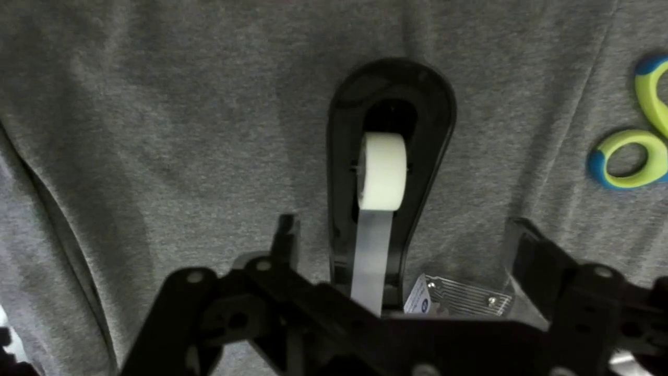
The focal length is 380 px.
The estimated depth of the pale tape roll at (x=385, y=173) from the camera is 0.19 meters.
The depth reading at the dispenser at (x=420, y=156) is 0.20 meters.
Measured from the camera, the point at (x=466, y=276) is 0.30 meters away.
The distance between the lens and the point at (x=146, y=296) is 0.29 meters.
